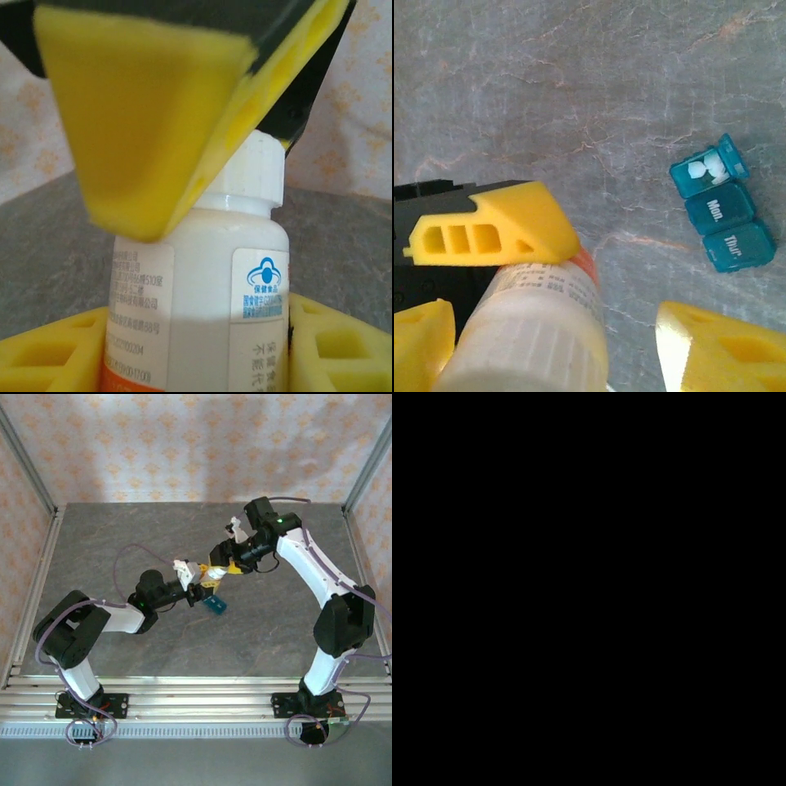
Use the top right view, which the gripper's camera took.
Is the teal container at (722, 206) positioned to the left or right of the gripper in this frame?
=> right
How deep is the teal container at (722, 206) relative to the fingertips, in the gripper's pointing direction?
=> roughly 127 mm
